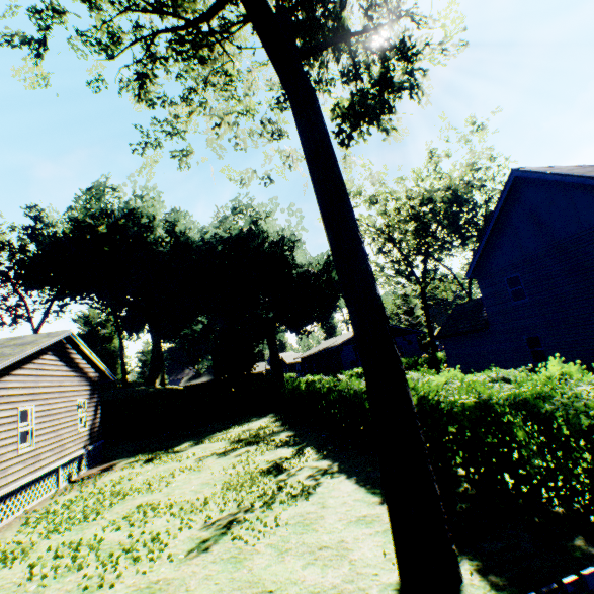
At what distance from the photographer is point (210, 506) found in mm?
8652

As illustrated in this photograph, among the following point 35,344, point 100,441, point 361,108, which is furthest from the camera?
point 100,441

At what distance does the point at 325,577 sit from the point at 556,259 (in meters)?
18.0

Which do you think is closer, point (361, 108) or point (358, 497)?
point (358, 497)

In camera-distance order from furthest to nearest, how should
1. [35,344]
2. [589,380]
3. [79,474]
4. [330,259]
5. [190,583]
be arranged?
[330,259] > [79,474] > [35,344] > [190,583] > [589,380]

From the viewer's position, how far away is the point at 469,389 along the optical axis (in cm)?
620

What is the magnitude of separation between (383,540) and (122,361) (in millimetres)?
50498

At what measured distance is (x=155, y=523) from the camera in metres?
8.18

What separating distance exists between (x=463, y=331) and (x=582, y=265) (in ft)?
28.1

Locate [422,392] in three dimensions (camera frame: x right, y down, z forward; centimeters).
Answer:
(298, 226, 770)

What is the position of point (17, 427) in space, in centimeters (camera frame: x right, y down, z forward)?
(-985, 461, 1135)

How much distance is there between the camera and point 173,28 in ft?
27.3

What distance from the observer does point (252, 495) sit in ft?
29.1

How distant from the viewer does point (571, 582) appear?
245 centimetres

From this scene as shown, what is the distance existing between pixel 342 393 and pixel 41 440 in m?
12.0

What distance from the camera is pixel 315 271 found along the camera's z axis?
135 feet

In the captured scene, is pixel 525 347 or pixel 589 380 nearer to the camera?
pixel 589 380

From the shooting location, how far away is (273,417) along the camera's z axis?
895 inches

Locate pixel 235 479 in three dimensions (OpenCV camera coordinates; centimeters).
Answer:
(-202, 598, 1061)

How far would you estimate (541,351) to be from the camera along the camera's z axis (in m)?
18.0

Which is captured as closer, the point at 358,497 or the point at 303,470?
the point at 358,497

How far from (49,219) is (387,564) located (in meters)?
56.2

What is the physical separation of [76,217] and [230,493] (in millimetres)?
46758
